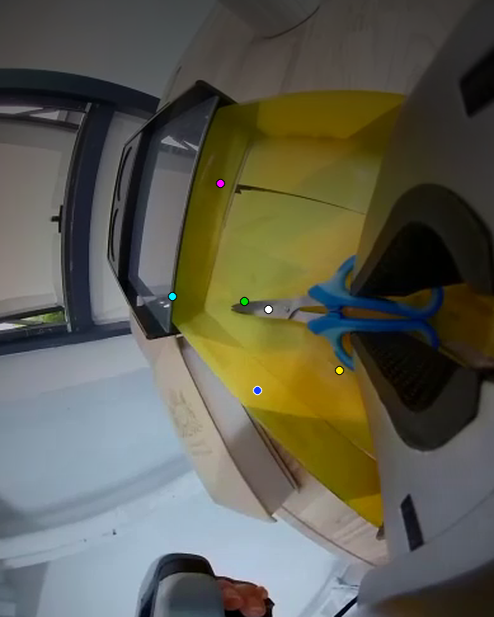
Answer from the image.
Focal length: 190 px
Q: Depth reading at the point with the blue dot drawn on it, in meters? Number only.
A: 0.140
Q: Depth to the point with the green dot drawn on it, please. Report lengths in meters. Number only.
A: 0.174
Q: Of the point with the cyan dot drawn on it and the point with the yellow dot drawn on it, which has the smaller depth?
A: point with the yellow dot drawn on it
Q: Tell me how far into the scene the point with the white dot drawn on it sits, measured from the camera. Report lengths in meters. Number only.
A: 0.148
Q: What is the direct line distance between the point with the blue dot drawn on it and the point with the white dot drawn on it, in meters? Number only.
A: 0.064
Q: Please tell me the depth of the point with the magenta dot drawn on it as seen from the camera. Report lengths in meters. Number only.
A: 0.151
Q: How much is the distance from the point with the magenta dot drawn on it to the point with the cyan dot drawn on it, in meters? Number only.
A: 0.106
